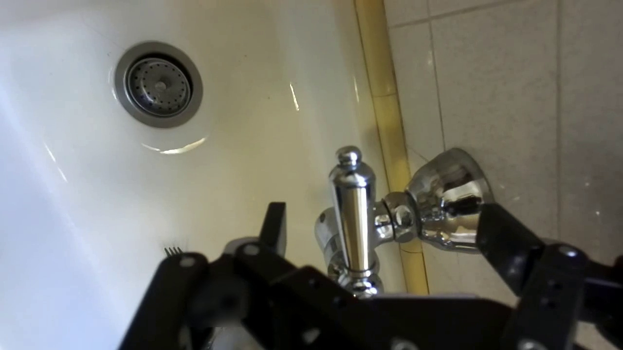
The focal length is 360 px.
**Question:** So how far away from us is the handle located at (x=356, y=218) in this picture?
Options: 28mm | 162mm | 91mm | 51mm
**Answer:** 162mm

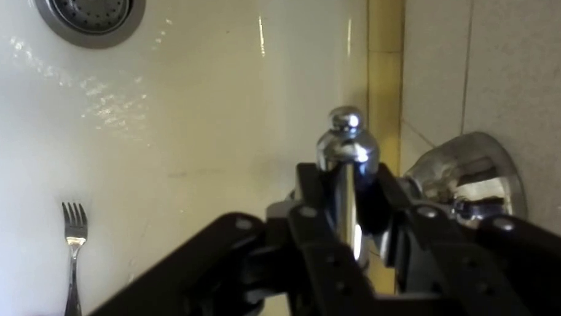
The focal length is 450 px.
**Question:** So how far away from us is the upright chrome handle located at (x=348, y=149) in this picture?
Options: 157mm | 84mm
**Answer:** 157mm

